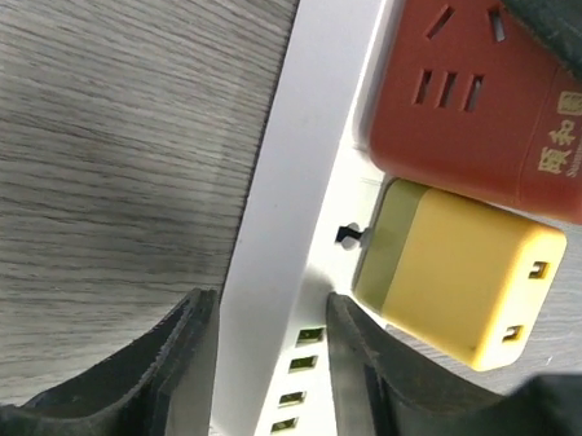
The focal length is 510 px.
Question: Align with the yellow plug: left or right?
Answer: right

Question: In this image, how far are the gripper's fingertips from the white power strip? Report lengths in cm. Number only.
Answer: 3.8

